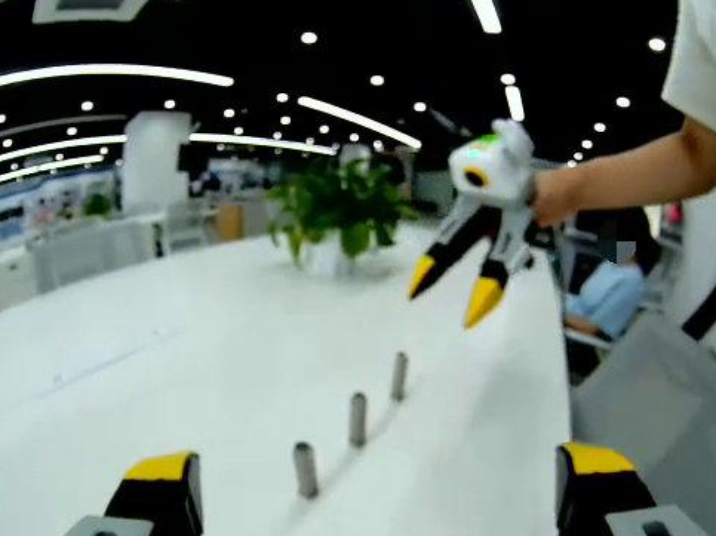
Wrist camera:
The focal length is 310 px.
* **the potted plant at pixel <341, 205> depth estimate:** 0.719 m.
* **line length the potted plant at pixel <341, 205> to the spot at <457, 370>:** 0.465 m.
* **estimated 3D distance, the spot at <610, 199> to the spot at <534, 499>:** 0.329 m.
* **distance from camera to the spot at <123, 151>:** 4.013 m.
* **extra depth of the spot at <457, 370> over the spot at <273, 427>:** 0.115 m.
